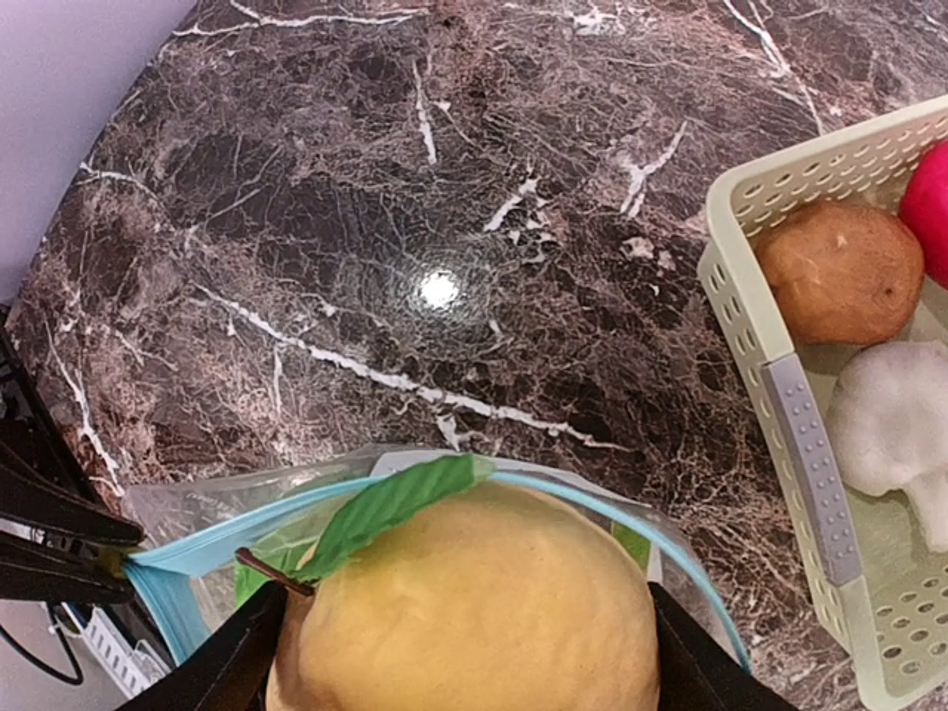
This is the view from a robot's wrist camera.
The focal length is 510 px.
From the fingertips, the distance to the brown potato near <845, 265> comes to 18.6 cm.
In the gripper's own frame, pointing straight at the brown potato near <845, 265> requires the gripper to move up.
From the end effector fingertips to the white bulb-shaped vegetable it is 19.8 cm.
